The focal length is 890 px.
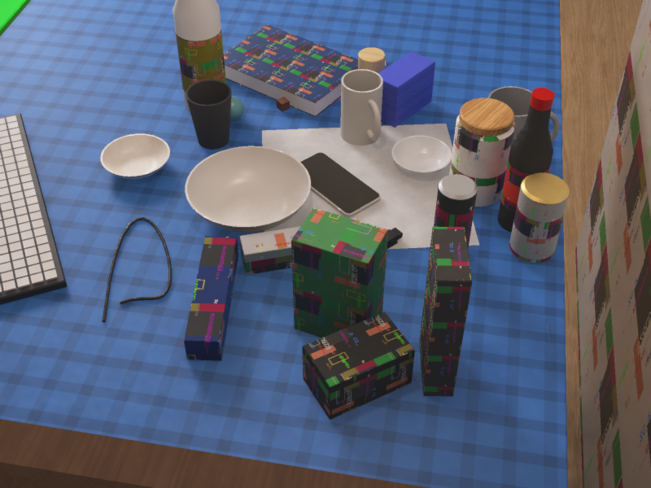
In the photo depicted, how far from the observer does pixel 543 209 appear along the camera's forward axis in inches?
47.88

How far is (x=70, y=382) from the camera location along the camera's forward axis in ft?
3.728

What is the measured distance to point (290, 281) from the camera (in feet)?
4.151

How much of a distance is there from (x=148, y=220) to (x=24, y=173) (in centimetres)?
23.0

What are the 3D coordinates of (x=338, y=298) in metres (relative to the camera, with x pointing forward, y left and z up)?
(1.122, -0.016, -0.069)

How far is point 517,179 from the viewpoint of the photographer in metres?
1.273

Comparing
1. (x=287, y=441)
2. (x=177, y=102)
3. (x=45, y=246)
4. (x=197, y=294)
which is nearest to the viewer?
(x=287, y=441)

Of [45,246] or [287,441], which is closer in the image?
[287,441]

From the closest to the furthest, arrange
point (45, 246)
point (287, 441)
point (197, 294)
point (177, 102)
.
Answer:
point (287, 441)
point (197, 294)
point (45, 246)
point (177, 102)

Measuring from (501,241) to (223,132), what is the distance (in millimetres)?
489

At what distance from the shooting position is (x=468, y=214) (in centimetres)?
122.0

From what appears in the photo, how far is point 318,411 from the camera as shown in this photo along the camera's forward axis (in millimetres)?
1104

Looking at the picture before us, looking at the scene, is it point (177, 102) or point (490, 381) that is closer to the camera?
point (490, 381)

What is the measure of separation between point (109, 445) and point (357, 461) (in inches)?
28.09

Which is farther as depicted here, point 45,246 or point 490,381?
point 45,246

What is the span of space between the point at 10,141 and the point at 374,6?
0.786 metres

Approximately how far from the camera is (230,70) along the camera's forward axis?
161.9 cm

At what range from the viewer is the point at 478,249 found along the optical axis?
131.4cm

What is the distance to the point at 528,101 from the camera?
1440 mm

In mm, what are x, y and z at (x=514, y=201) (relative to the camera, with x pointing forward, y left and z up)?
(1299, -276, 62)

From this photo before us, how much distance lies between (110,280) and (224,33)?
0.686m

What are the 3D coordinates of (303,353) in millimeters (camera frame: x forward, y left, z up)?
(1098, 27, -135)

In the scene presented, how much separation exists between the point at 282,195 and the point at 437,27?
1.962ft
